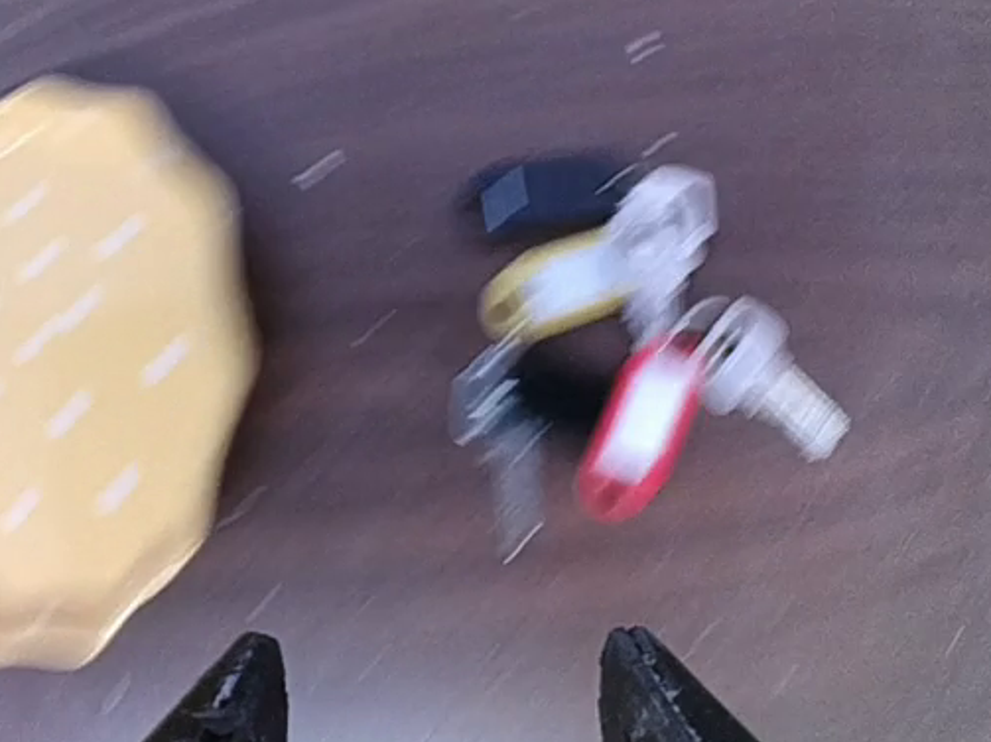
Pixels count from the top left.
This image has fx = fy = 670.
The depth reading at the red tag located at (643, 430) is 7 inches.
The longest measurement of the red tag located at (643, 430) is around 2 inches.
